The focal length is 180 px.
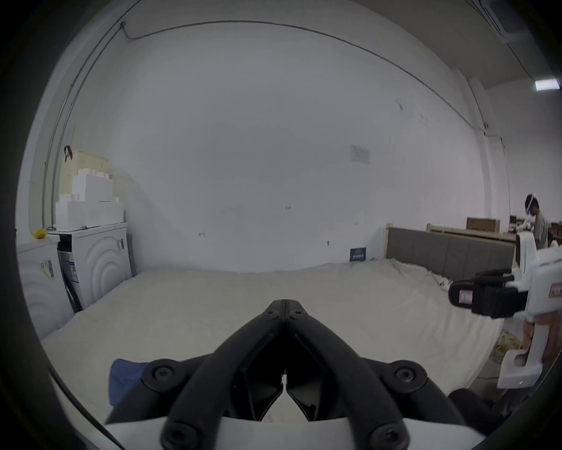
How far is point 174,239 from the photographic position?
117.2cm

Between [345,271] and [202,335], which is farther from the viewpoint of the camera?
[345,271]

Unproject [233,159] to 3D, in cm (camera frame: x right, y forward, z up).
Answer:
(-35.3, 122.2, 48.2)

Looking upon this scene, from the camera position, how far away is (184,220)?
46.47 inches

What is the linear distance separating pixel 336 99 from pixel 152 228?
1.957 metres

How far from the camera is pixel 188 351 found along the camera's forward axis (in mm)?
404

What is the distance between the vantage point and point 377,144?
4.787 feet

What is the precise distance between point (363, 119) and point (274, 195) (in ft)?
3.938

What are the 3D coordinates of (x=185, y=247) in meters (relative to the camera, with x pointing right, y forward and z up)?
(-0.712, 1.193, -0.166)

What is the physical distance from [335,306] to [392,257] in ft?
3.139

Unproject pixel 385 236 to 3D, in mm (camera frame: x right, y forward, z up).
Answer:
(976, 1466, -105)

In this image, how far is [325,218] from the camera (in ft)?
4.562

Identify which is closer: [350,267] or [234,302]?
[234,302]

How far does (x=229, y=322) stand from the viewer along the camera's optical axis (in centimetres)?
59.0

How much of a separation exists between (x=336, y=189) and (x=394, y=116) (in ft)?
4.228

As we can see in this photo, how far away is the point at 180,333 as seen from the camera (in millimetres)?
477

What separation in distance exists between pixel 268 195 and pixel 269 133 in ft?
1.649

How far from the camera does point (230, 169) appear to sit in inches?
48.16

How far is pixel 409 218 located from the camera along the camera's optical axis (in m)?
1.601

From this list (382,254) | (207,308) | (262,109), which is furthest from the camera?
(382,254)

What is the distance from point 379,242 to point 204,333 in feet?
5.238

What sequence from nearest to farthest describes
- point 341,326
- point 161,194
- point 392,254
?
point 341,326, point 161,194, point 392,254

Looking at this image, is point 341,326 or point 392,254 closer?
point 341,326
